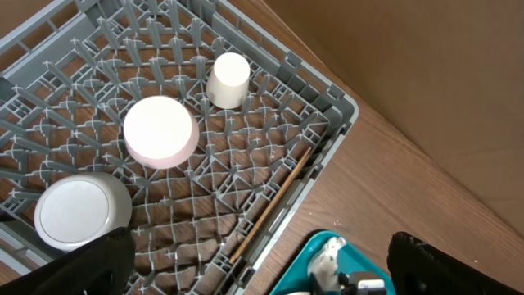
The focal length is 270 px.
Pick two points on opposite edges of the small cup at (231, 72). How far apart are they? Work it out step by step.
Physical size ~ 10.2 cm
Endpoints: (221, 108), (237, 53)
Apparent size = sqrt((237 - 221)**2 + (108 - 53)**2) = 57 px
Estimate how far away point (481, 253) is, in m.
0.574
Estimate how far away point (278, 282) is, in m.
0.461
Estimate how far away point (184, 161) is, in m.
0.431
